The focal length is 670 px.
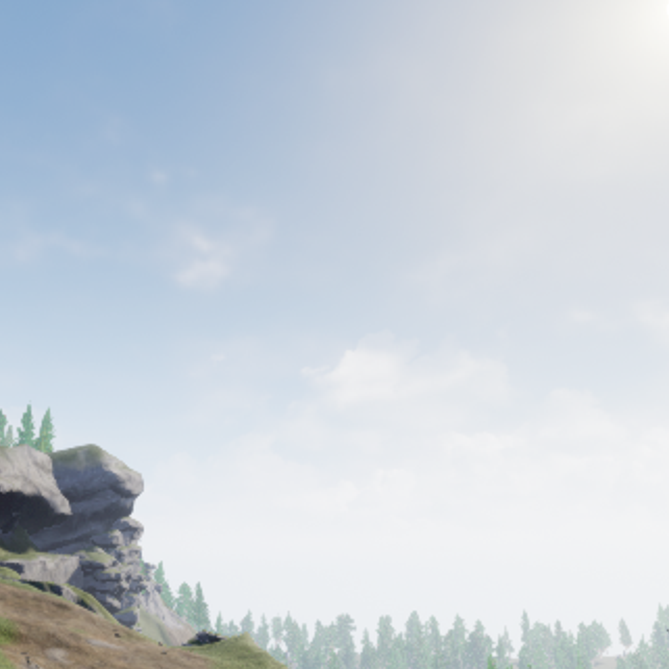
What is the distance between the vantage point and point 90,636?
29708 millimetres

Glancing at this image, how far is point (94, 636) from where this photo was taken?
1180 inches

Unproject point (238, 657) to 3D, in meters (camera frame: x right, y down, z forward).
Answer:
(-4.77, 15.60, 30.64)

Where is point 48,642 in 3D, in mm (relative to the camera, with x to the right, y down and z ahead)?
(-12984, 14046, 27619)

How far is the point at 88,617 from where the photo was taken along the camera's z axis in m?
32.7

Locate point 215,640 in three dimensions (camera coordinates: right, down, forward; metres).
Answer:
(-7.10, 17.93, 36.97)

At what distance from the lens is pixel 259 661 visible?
3011cm

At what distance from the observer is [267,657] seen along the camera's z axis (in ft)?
101

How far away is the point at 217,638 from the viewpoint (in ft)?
121

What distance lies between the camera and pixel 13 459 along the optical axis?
71172 millimetres

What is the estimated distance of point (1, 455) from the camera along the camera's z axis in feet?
232

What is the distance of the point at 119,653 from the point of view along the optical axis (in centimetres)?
2802
